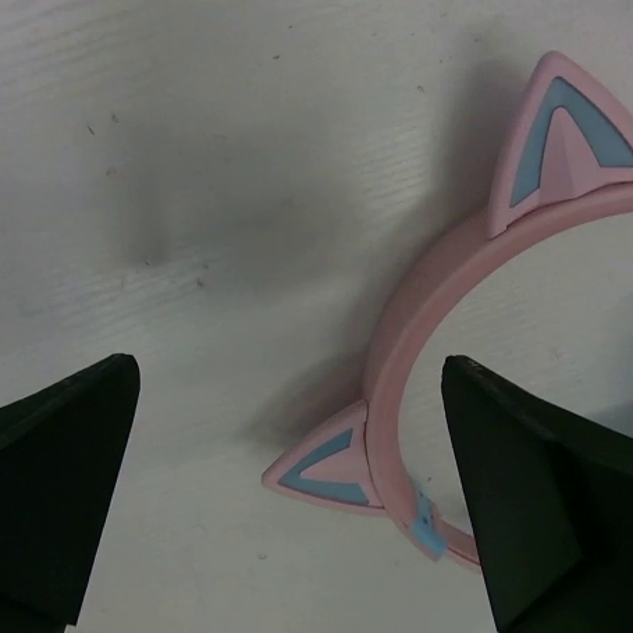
Q1. Let me know the depth of the pink headband at pixel 579,163. Measure in cm.
A1. About 15.9cm from the camera.

Q2. How far apart sideways are the gripper tips and the pink headband at pixel 579,163, and in what direction (cm)?
A2. 8.5cm to the right.

